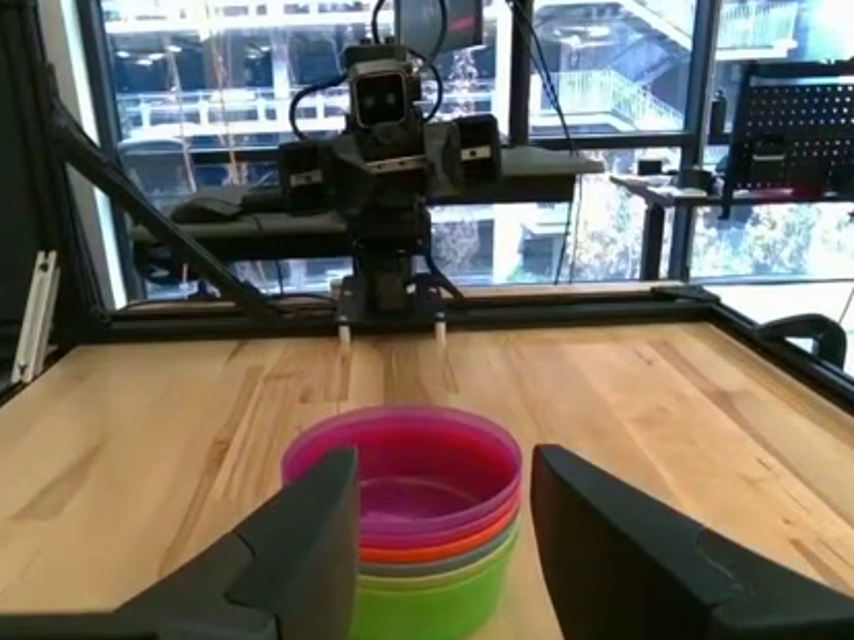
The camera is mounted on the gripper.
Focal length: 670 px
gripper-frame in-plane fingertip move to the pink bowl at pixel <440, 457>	1.8 cm right, 13.0 cm down
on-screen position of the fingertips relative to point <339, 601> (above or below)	above
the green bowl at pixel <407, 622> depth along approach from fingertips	14.9 cm
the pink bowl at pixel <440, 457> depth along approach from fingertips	24.0 cm
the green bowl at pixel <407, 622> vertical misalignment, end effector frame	16.6 cm down
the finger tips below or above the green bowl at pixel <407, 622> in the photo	above
